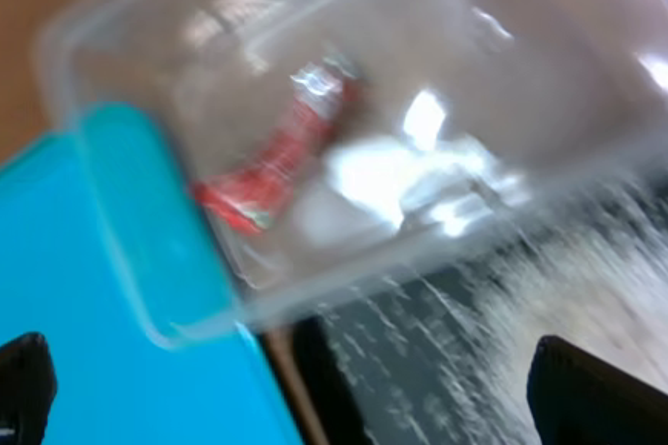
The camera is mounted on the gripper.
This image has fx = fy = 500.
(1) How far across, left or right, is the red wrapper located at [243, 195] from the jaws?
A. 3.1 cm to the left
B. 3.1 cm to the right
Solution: A.
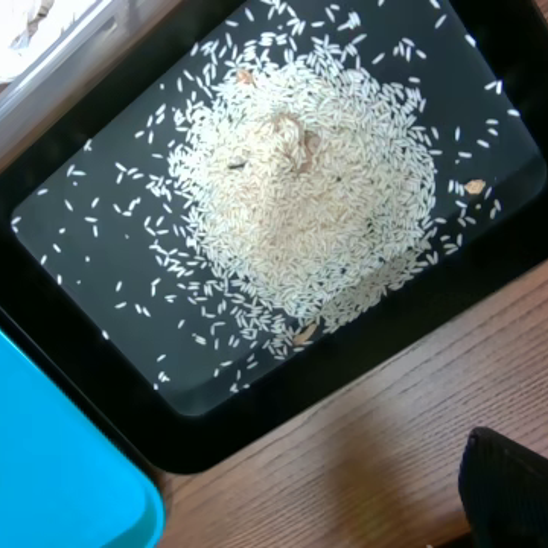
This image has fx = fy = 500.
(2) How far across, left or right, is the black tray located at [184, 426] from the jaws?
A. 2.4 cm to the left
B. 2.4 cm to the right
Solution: A.
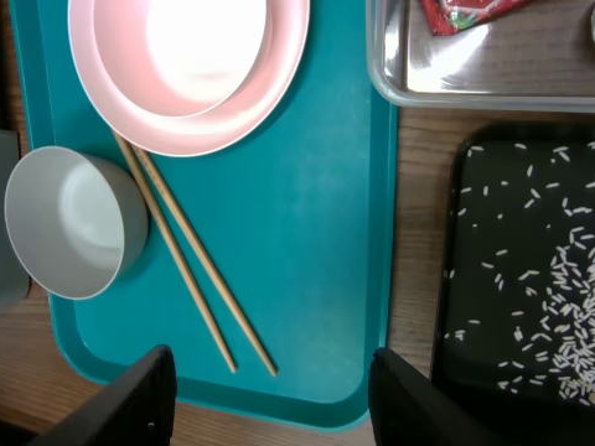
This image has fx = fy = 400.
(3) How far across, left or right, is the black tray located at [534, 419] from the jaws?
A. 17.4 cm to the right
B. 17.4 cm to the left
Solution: A.
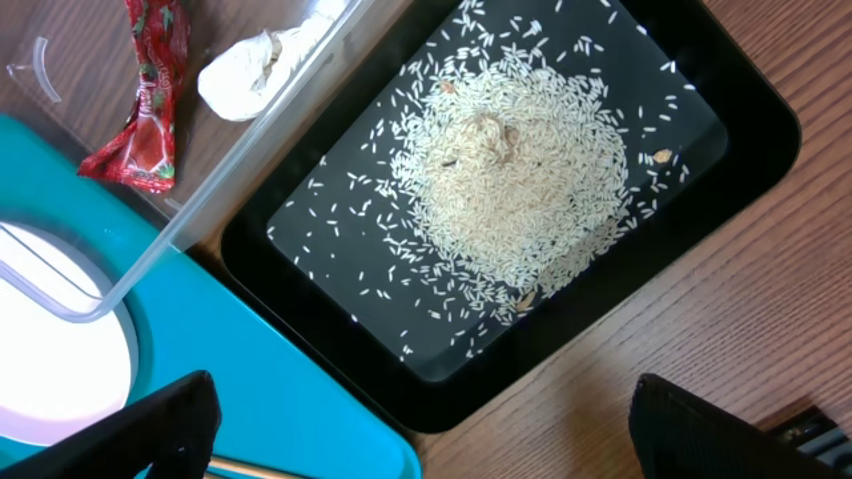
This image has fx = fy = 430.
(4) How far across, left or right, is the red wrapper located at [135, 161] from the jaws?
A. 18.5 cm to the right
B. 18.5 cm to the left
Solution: B.
